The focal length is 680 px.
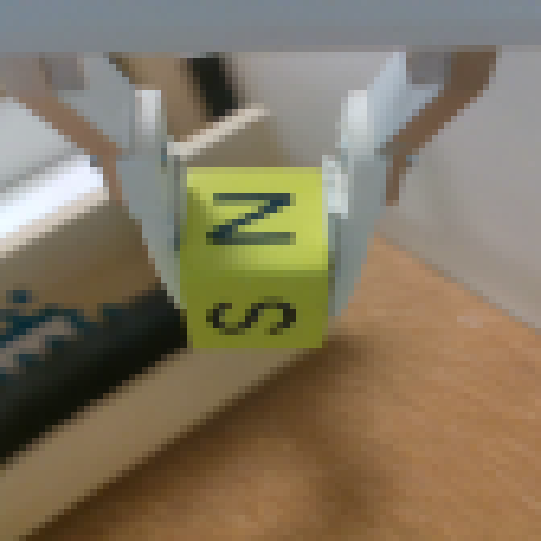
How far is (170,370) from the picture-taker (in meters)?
0.39

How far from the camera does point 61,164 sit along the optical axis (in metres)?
0.55

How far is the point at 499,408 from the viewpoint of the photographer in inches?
15.77

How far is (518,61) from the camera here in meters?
0.32

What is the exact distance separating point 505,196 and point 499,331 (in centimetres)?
10.1

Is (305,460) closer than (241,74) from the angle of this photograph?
Yes

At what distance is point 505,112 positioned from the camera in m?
0.35

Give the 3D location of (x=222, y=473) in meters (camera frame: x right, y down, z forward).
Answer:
(-0.034, 0.124, 0.416)

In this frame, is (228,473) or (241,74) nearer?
(228,473)

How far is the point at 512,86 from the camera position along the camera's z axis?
0.34 m

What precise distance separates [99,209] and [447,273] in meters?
0.26

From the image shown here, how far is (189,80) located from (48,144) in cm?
12.7

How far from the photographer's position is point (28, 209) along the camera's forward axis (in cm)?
50.4

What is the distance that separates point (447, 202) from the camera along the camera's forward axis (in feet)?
1.44

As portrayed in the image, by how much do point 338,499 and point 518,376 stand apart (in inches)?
5.22

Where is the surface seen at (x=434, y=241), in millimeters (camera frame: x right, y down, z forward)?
(112, -21, 481)

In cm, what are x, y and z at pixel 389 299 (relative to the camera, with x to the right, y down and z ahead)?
(8.2, 2.0, 49.3)

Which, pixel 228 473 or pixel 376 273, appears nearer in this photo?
pixel 228 473

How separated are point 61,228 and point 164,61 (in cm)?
25.4

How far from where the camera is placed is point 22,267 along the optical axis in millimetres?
333

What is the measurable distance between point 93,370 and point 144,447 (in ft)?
0.48
